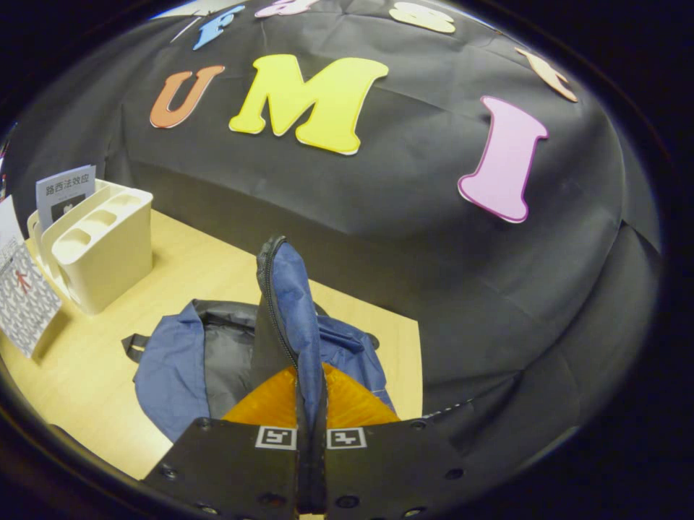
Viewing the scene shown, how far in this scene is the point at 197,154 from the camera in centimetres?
51.8

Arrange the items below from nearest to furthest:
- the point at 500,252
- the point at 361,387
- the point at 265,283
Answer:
the point at 361,387
the point at 265,283
the point at 500,252

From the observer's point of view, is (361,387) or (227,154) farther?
(227,154)

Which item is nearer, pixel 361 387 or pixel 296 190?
pixel 361 387

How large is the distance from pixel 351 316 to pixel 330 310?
54mm

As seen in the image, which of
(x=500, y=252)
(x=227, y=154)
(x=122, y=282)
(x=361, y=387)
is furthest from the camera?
(x=227, y=154)

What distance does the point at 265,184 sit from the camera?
0.521 metres

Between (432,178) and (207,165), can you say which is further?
(207,165)

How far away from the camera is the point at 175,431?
15.9 cm

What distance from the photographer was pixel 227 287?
0.494 meters

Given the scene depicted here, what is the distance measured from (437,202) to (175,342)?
1.838ft

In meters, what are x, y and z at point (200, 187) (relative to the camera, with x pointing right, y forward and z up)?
(-0.415, 0.573, 0.258)

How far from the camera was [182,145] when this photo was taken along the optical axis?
1.655 ft

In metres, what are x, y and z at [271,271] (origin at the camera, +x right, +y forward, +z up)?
(-0.047, 0.144, -0.007)

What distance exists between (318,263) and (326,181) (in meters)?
0.231

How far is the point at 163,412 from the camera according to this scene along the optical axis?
0.176 meters

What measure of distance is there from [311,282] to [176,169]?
0.593 meters

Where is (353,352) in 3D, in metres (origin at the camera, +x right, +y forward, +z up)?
(0.015, 0.382, -0.178)

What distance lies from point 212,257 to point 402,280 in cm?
49.6

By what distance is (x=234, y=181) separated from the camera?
0.537 meters

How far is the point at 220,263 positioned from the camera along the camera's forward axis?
21.96 inches

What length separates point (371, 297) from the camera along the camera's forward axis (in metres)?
0.608

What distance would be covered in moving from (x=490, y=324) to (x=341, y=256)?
42.5 cm
